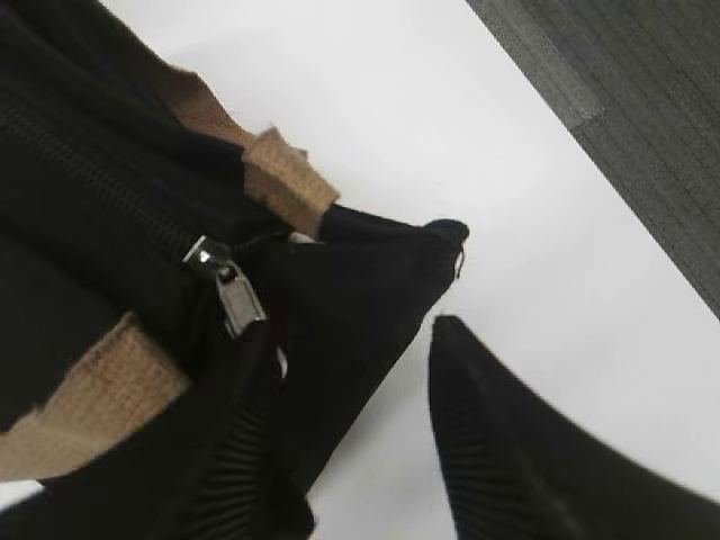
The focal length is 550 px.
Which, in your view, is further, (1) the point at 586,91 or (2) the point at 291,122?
(1) the point at 586,91

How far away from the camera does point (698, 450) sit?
315 mm

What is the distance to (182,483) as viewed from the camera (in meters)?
0.07

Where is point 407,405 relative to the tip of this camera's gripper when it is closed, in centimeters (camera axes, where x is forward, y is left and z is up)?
(17.4, -2.5, -5.8)

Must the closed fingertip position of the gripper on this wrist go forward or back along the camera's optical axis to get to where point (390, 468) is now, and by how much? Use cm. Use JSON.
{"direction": "forward", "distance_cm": 16.2}

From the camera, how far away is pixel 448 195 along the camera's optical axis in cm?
34.2

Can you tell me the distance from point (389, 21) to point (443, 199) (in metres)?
0.13

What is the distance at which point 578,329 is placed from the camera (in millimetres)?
327

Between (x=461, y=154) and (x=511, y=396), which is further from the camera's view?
(x=461, y=154)

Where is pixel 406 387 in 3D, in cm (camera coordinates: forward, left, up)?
(29.8, -2.4, -7.4)

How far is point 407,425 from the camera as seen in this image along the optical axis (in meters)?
0.29

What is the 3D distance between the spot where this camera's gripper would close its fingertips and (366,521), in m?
0.19

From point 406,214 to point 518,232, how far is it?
0.07m

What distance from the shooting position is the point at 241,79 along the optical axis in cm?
34.2

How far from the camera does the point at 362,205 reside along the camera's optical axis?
1.081 ft

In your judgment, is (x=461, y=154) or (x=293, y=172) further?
(x=461, y=154)

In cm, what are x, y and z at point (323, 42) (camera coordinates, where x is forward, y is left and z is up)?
(36.2, 2.6, 13.6)

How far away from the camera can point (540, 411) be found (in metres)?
0.08

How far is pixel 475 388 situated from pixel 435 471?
219mm

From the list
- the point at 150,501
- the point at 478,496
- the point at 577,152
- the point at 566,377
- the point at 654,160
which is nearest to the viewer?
the point at 150,501

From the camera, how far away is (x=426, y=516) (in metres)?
0.28

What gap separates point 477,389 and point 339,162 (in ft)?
0.85

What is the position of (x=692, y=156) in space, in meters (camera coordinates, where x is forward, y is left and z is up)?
(1.249, -0.740, 0.208)

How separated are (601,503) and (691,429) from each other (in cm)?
31.4

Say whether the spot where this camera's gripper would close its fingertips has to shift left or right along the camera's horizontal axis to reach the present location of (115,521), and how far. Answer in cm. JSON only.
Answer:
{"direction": "left", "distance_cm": 2.4}

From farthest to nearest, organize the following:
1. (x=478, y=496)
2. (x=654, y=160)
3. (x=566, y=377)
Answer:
(x=654, y=160)
(x=566, y=377)
(x=478, y=496)

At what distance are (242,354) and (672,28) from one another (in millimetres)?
1577
